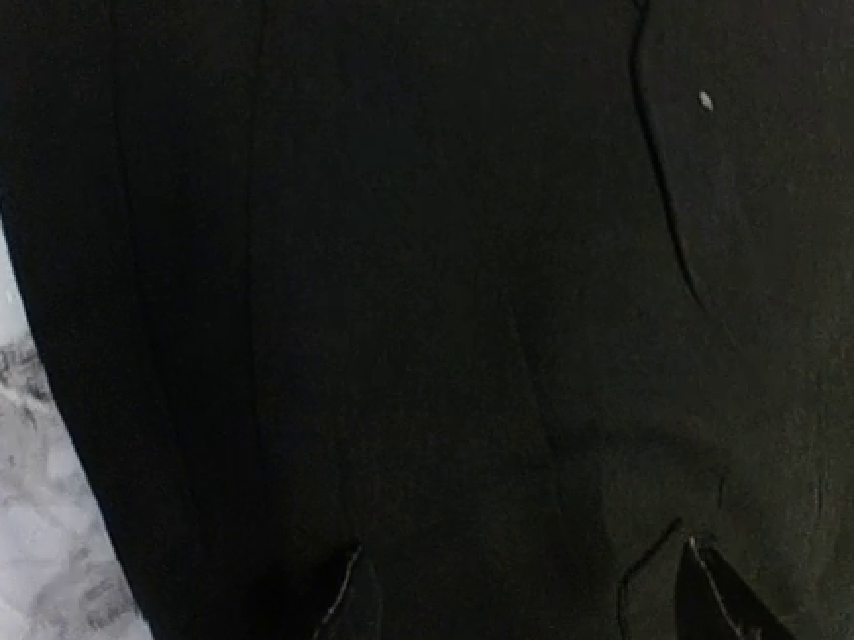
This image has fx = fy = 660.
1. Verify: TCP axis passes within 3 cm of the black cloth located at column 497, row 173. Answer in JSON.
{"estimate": false}
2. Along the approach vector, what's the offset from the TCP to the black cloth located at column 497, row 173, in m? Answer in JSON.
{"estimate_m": 0.039}
